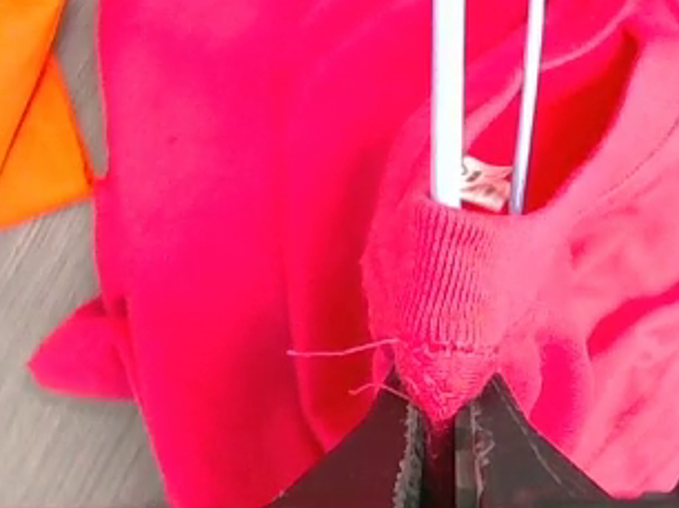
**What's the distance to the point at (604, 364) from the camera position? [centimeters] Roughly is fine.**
29 cm

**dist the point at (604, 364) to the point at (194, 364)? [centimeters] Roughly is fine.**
13 cm

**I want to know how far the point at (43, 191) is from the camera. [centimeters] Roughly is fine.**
31 cm

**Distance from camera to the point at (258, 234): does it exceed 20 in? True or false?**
False

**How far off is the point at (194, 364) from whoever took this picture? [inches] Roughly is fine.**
11 in

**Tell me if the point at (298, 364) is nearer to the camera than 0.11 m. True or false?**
False

